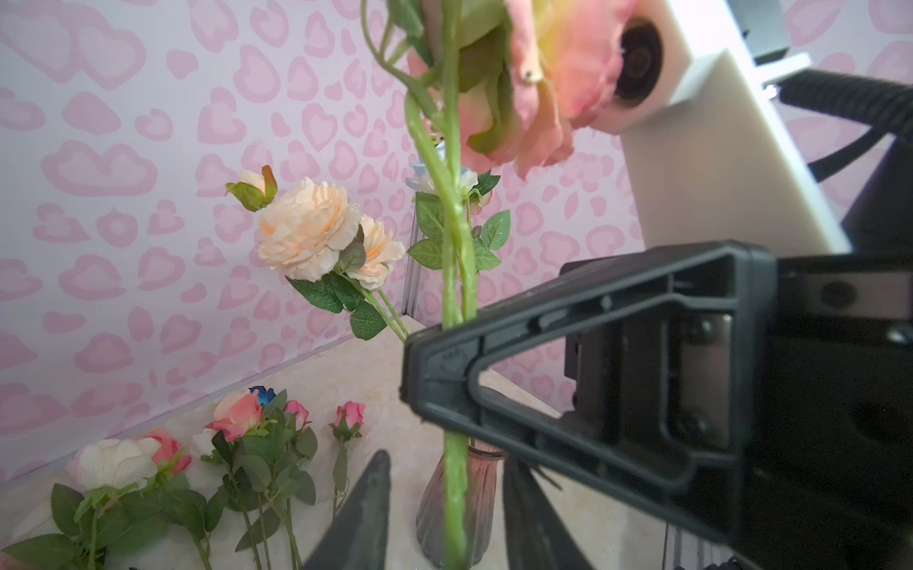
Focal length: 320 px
remaining TCP advance to the pink vase	6.8 inches
gripper line to the pink vase, vertical (wrist cam)	down: 11.4 inches
the pink vase horizontal side vs hand	right
